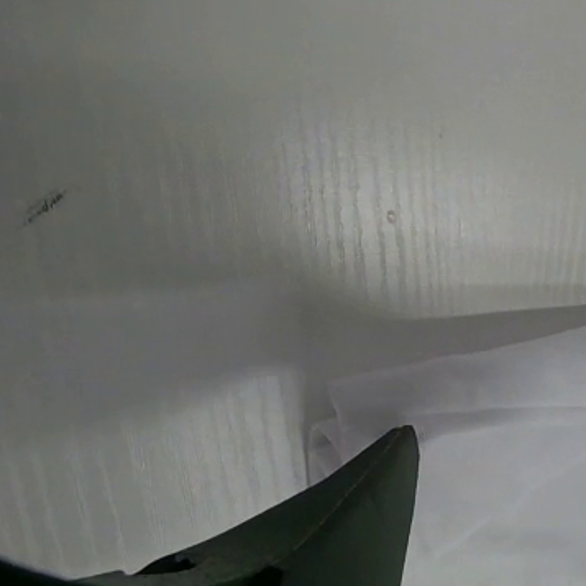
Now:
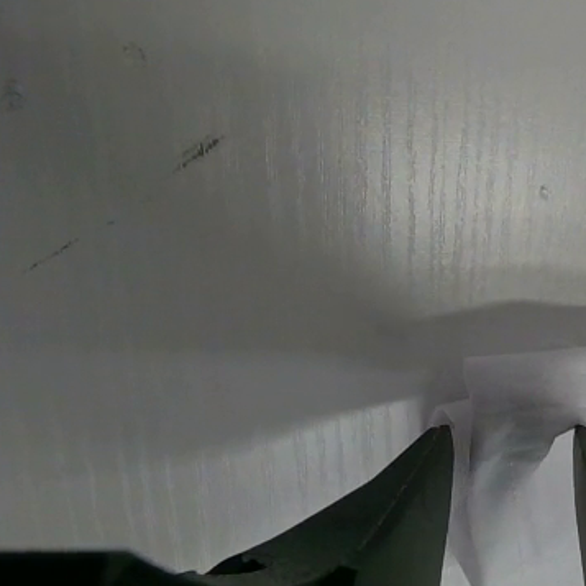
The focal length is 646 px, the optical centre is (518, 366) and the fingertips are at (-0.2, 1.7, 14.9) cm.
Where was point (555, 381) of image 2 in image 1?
[419, 392]
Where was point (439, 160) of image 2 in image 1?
[283, 196]
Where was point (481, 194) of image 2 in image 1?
[330, 224]
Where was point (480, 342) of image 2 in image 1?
[342, 362]
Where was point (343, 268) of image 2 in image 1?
[200, 303]
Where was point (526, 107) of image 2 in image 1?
[361, 141]
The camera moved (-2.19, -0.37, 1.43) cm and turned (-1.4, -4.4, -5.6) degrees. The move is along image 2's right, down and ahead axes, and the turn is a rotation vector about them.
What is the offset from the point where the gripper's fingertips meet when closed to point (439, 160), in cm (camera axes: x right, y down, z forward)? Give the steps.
Same point in image 1: (283, 196)
Lens distortion: small
Without the rotation = (283, 196) rotated by (1.4, 4.4, 5.6) degrees = (354, 164)
Parallax in x = 354 - 439 = -85 px
Pixels from centre = 354 - 518 = -164 px
Depth = (focal length * move right - pixels from centre * move ahead) / parallax = (646 * (-2.19) - (-164) * 1.43) / (-85) = (-1414.74 - (-234.52)) / (-85) = -1180.22 / (-85) = 13.9 cm
Right of the camera = (x - centre x) * depth / focal length = (439 - 518) * 13.9 / 646 = -1.7 cm
Down from the camera = (y - centre y) * depth / focal length = (160 - 366) * 13.9 / 646 = -4.4 cm
From the fingertips = (right, down, depth) - fingertips = (-1.7, -4.4, 13.9) - (-0.2, 1.7, 14.9) = (-1.5, -6.1, -1.0) cm
Between the fingers? no
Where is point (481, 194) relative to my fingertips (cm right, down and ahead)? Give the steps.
Same point in image 1: (330, 224)
Lens distortion: small
Without the rotation = (330, 224) rotated by (1.4, 4.4, 5.6) degrees = (397, 195)
Parallax in x = 397 - 481 = -84 px
Pixels from centre = 397 - 518 = -121 px
Depth = (focal length * move right - pixels from centre * move ahead) / parallax = (646 * (-2.19) - (-121) * 1.43) / (-84) = (-1414.74 - (-173.03)) / (-84) = -1241.71 / (-84) = 14.8 cm
Right of the camera = (x - centre x) * depth / focal length = (481 - 518) * 14.8 / 646 = -0.8 cm
Down from the camera = (y - centre y) * depth / focal length = (194 - 366) * 14.8 / 646 = -3.9 cm
From the fingertips = (right, down, depth) - fingertips = (-0.8, -3.9, 14.8) - (-0.2, 1.7, 14.9) = (-0.6, -5.6, -0.1) cm
Between the fingers? no
